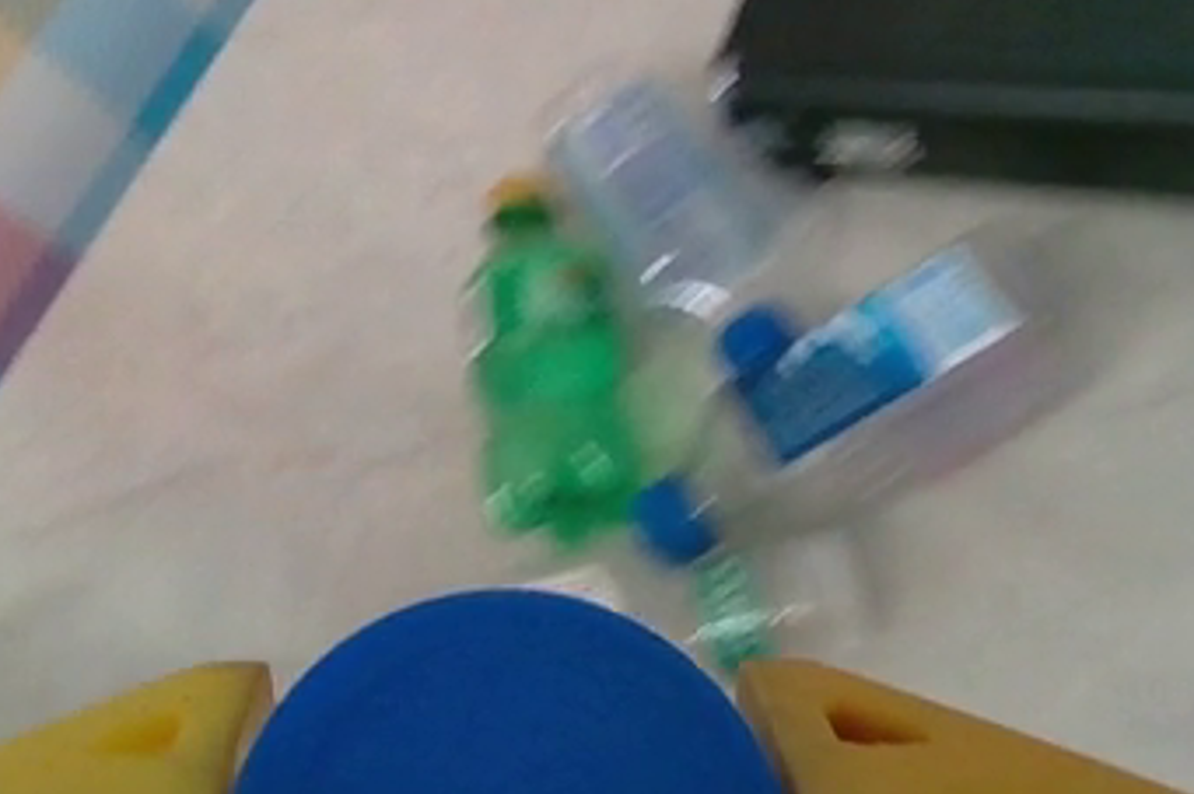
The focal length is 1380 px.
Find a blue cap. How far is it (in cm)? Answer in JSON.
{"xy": [667, 519], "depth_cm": 47.4}
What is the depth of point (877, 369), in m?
0.450
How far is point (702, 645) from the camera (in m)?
0.471
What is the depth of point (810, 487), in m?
0.453
